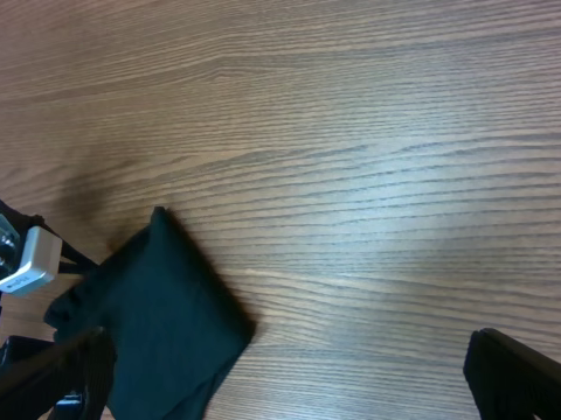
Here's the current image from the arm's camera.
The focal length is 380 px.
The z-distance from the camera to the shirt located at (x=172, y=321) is 39 cm.
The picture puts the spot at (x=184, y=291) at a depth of 38 cm.
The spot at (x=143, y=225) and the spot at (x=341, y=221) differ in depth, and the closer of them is the spot at (x=341, y=221).
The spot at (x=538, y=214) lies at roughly 30 cm from the camera.
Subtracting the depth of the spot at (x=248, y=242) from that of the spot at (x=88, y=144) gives 7 cm.
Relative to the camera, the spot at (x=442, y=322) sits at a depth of 32 cm.
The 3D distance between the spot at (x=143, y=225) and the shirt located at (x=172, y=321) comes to 12 cm.
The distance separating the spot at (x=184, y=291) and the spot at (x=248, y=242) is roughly 8 cm.
